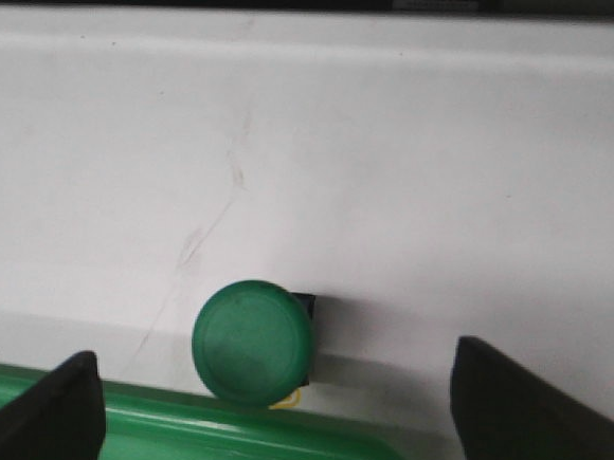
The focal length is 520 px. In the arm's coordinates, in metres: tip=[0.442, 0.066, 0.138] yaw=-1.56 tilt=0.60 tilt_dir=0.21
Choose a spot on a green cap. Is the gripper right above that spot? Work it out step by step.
Green cap: at (252, 332)
Where the gripper would land: (304, 378)
Error right in the picture ≈ -0.016 m
Error up in the picture ≈ 0.014 m
Picture right, in the arm's axes = (cos(yaw), sin(yaw)) = (cos(-1.56), sin(-1.56)) = (0.011, -1.000)
Picture up, in the arm's axes = (-sin(yaw), cos(yaw)) = (1.000, 0.011)
Move = error right × picture right + error up × picture up = -0.016 × (0.011, -1.000) + 0.014 × (1.000, 0.011) = (0.014, 0.016) m
New position = tip + move = (0.442, 0.066) + (0.014, 0.016) = (0.456, 0.082) m
Distance to move = √(0.014² + 0.016²) = 0.021 m
Lined up (within 0.02 m)? 0.021 ≥ 0.02, so no
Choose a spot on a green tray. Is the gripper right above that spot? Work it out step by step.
Green tray: at (177, 449)
Where the gripper would land: (304, 378)
Error right in the picture ≈ -0.065 m
Error up in the picture ≈ -0.032 m
Picture right, in the arm's axes = (cos(yaw), sin(yaw)) = (cos(-1.56), sin(-1.56)) = (0.011, -1.000)
Picture up, in the arm's axes = (-sin(yaw), cos(yaw)) = (1.000, 0.011)
Move = error right × picture right + error up × picture up = -0.065 × (0.011, -1.000) + (-0.032) × (1.000, 0.011) = (-0.033, 0.065) m
New position = tip + move = (0.442, 0.066) + (-0.033, 0.065) = (0.409, 0.131) m
Distance to move = √((-0.033)² + 0.065²) = 0.073 m
Lined up (within 0.02 m)? 0.073 ≥ 0.02, so no
